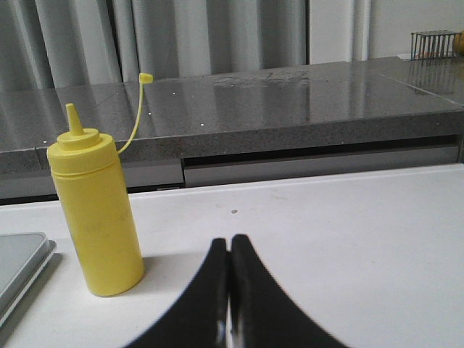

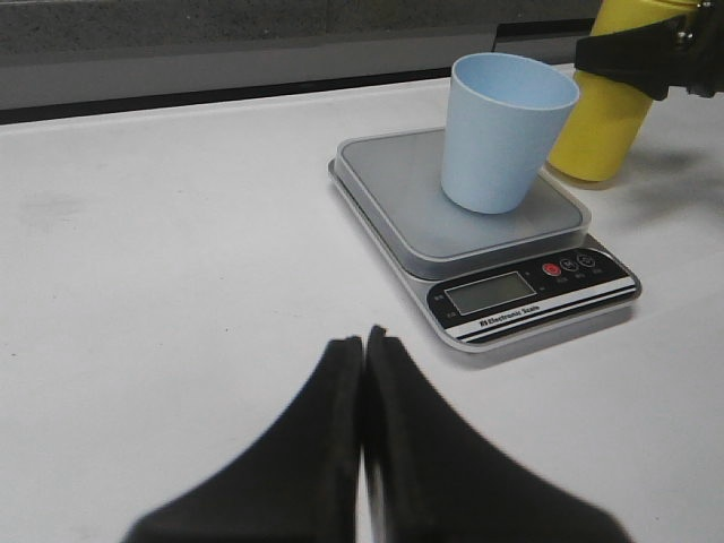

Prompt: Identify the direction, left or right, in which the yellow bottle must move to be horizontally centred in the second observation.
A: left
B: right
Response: A

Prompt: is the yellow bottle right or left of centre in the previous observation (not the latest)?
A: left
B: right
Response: A

